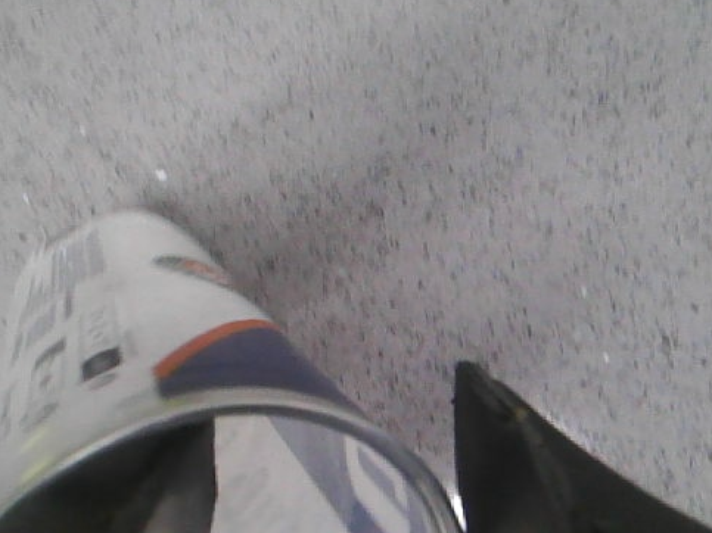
Question: How far is the spot at (646, 190) from where the picture was taken?
Answer: about 11.9in

Question: Do you think the spot at (14, 498) or the spot at (507, 89) is closer to the camera?
Answer: the spot at (14, 498)

Question: How far into the scene is the spot at (475, 99), counting from the camera?
Answer: about 12.3in

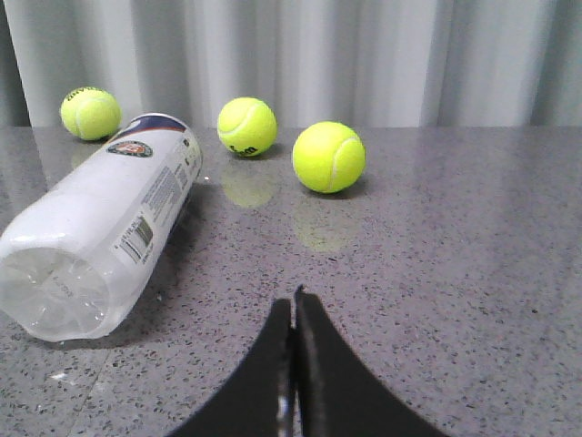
Question: How far is the spot at (529, 381) from where the picture was taken?
Answer: about 8.5in

Question: Do you think the spot at (560, 352) or the spot at (455, 186) is closer to the camera?
Answer: the spot at (560, 352)

Question: How far into the scene is the spot at (72, 42), counting from the camera?
Answer: about 24.8in

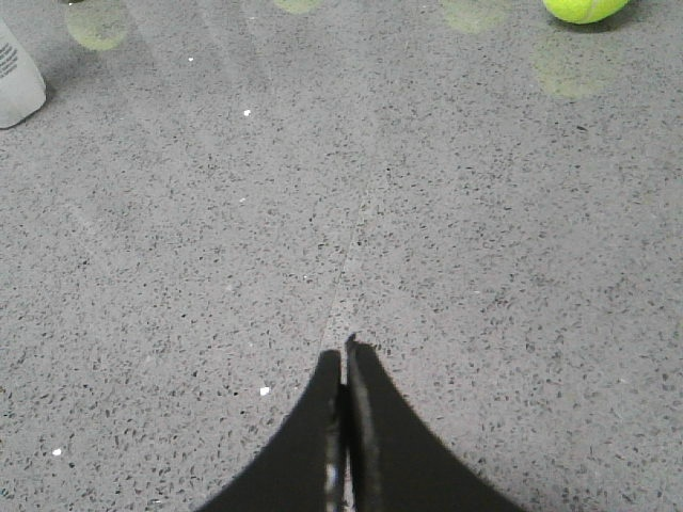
Question: How far is the spot at (215, 388) from where the picture was taken?
Answer: about 10.1in

Question: Do you think the spot at (215, 463) or the spot at (346, 108) is closer to the camera?
Answer: the spot at (215, 463)

Question: How far into the scene is the spot at (79, 176), counting from the camera?
Answer: about 15.2in

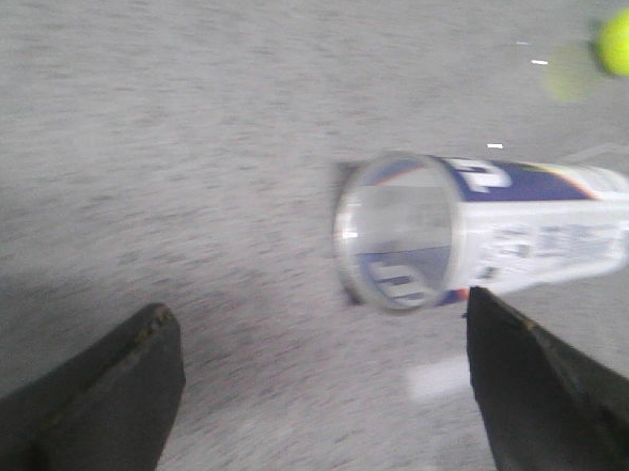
Question: How far is the spot at (157, 59) from where the picture was taken?
Answer: about 9.1in

Question: Do you think the spot at (122, 348) or the spot at (298, 390) is closer to the camera?
Answer: the spot at (122, 348)

Question: How far into the scene is the spot at (346, 43), counting from the camera?
Answer: about 12.0in

